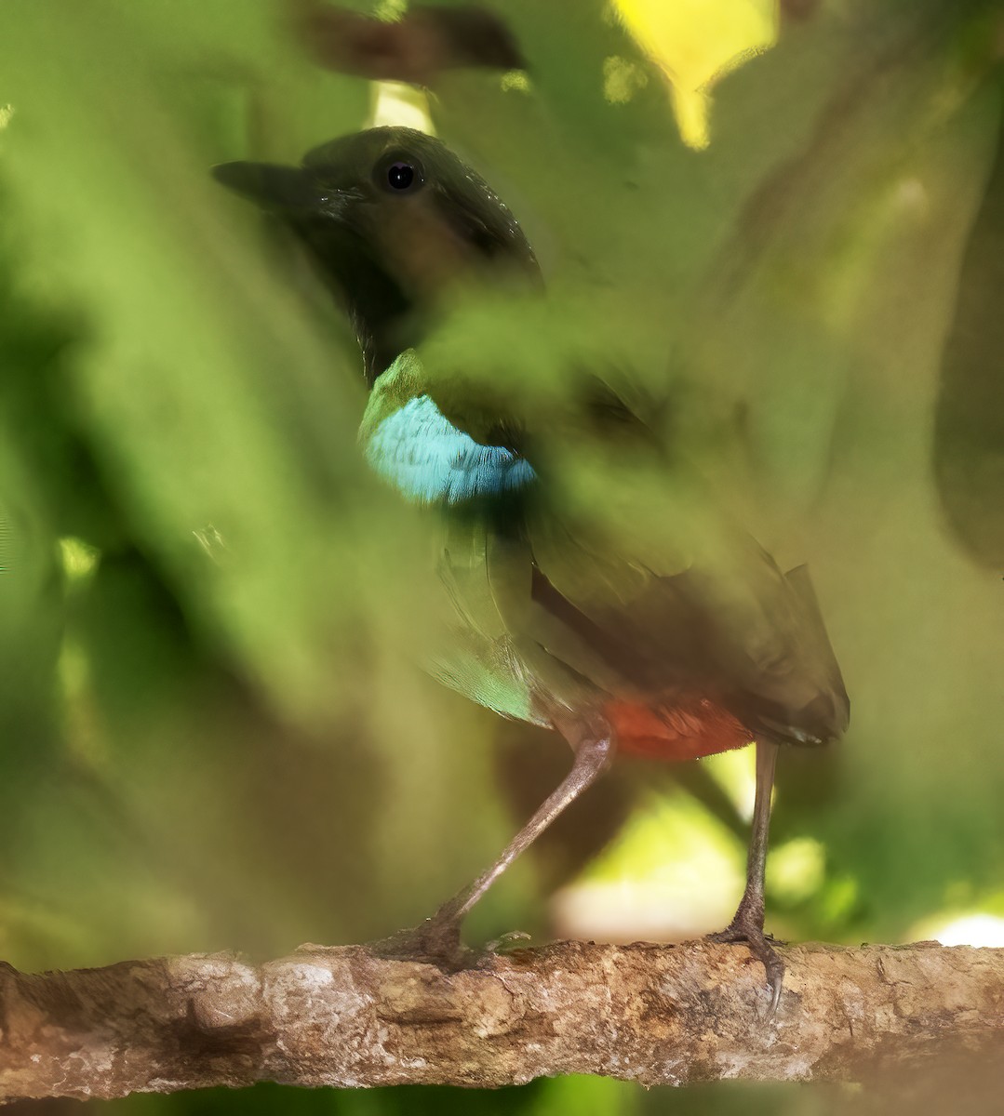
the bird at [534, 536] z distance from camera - 32.9 cm
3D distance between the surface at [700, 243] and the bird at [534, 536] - 7.0 cm
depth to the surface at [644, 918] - 33.4 cm
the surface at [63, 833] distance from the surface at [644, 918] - 10.9 cm
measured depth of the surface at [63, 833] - 31.6 cm
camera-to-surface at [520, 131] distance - 34.0 cm
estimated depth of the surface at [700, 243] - 35.0 cm
